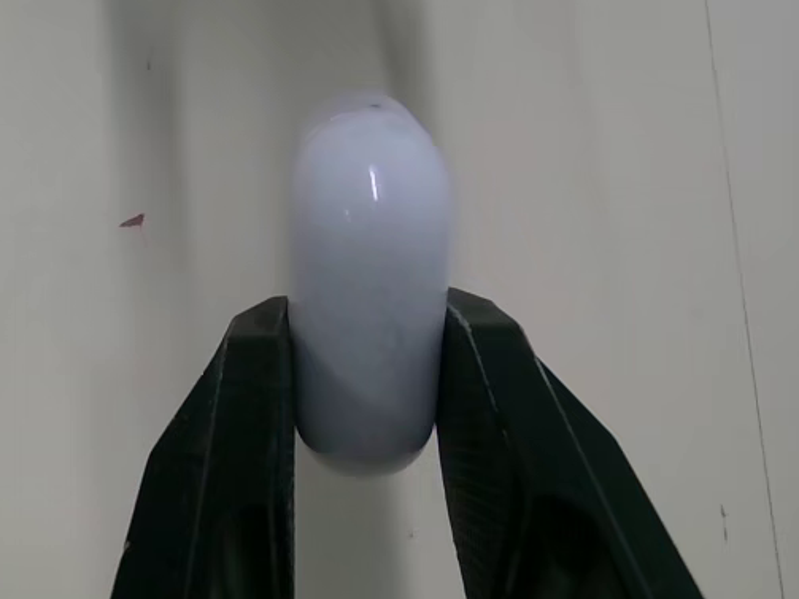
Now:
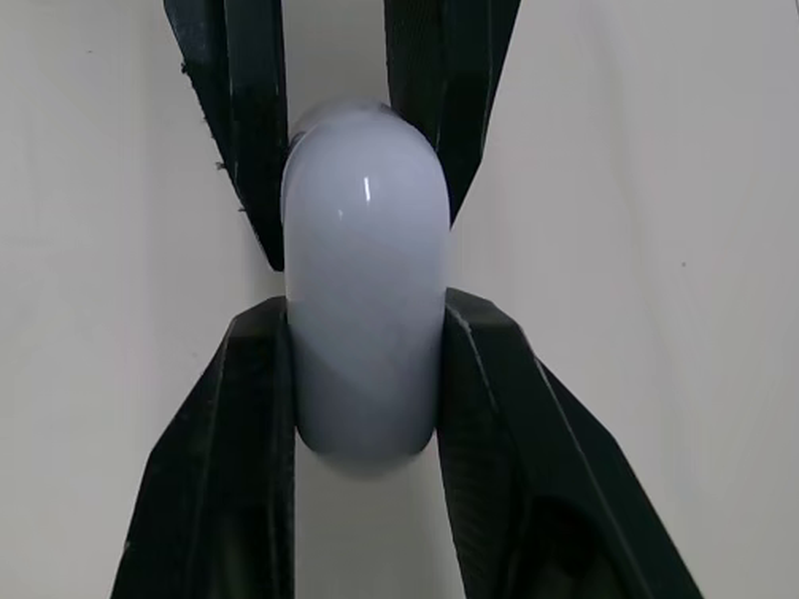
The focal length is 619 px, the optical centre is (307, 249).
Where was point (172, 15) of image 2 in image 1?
moved
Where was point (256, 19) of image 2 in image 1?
moved
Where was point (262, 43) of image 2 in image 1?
moved
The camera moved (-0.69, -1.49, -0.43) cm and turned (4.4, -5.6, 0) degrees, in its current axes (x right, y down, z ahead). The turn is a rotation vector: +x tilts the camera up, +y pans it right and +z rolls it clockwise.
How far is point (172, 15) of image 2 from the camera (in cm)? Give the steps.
Same point in image 1: it moved, so can't triangulate
Depth by eye ≈ 8.3 cm
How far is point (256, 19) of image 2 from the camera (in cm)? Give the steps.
Same point in image 1: it moved, so can't triangulate
Depth by eye ≈ 8.3 cm
